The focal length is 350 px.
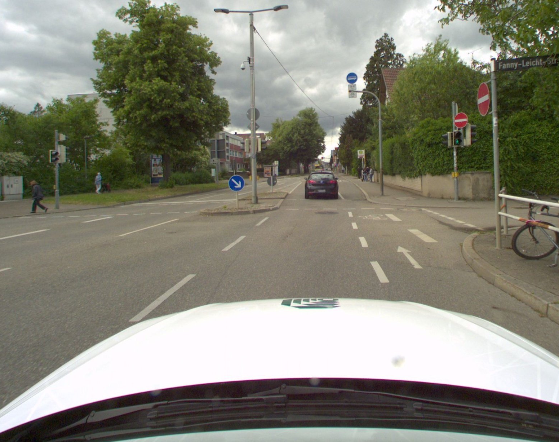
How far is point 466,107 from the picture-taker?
16.3 metres

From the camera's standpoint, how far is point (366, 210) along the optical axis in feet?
41.0

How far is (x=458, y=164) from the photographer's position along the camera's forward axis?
551 inches

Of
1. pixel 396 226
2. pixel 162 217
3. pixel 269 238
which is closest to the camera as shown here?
pixel 269 238

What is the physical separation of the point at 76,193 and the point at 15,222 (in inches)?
519

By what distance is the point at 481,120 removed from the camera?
13.7 meters

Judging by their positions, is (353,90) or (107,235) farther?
(353,90)

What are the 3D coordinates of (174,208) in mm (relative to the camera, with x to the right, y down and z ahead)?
(-4657, -595, 16238)

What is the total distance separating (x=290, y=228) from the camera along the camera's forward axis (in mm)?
9259

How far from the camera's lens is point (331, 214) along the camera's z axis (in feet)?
38.4

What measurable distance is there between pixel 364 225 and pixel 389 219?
1429 mm

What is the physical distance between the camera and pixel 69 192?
85.6 feet

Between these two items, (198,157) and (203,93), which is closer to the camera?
(203,93)

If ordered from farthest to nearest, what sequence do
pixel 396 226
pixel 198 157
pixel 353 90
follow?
1. pixel 198 157
2. pixel 353 90
3. pixel 396 226

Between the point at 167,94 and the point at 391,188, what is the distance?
667 inches

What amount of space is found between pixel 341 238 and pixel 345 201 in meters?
8.99

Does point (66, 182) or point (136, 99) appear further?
point (66, 182)

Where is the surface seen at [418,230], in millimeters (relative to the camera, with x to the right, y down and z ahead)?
(3371, 223, 8328)

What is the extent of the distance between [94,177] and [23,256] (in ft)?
83.6

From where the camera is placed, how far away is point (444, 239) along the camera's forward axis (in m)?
7.25

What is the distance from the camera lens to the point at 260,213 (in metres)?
12.6

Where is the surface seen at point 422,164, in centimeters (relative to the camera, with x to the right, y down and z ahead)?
(653, -250, 1517)

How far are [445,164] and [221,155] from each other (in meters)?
28.2
